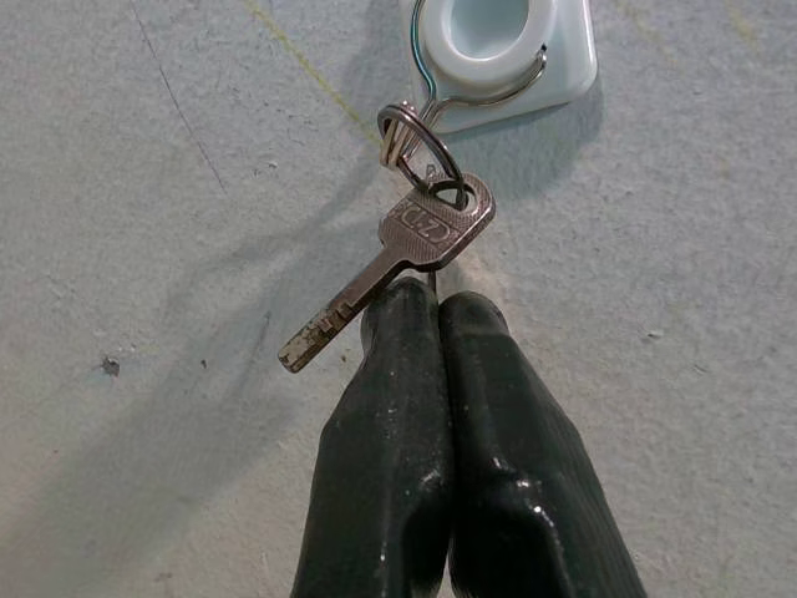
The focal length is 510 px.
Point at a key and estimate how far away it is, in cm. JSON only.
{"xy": [425, 231], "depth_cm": 11.2}
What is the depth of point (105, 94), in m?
0.15
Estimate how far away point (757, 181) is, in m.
0.10
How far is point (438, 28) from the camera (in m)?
0.11
